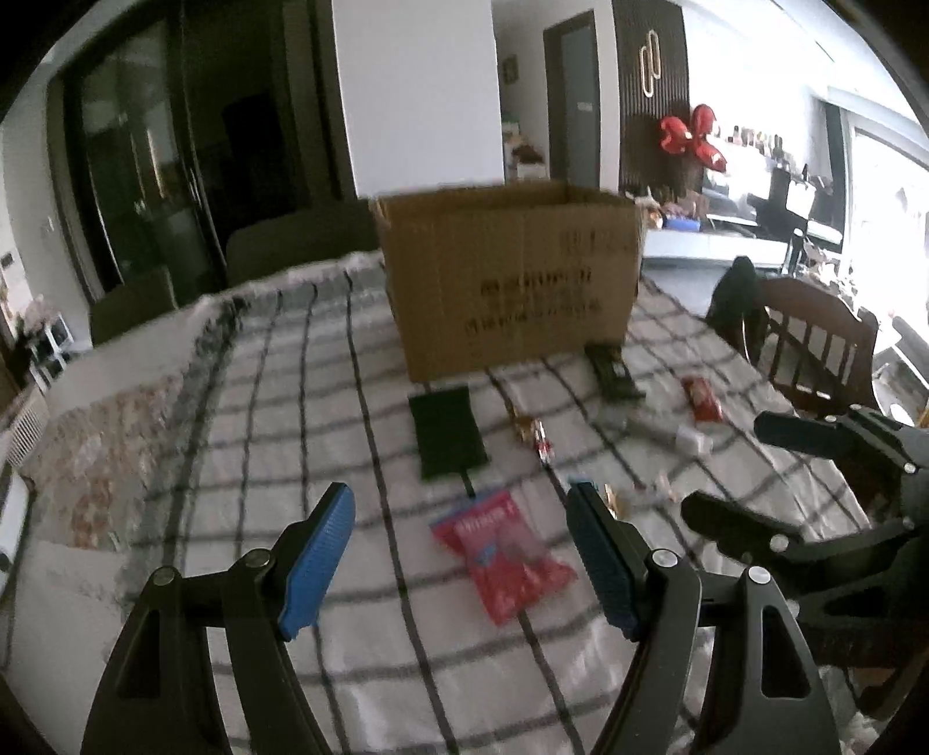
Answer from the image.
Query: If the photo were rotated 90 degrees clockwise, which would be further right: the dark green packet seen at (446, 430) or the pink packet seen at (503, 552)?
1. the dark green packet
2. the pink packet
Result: 1.
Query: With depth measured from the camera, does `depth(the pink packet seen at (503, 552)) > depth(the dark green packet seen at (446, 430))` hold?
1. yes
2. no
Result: 2.
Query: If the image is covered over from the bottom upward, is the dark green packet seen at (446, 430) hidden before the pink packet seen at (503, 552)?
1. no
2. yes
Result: 1.
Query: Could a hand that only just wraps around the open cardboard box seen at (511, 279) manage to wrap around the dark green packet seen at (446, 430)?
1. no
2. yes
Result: 2.
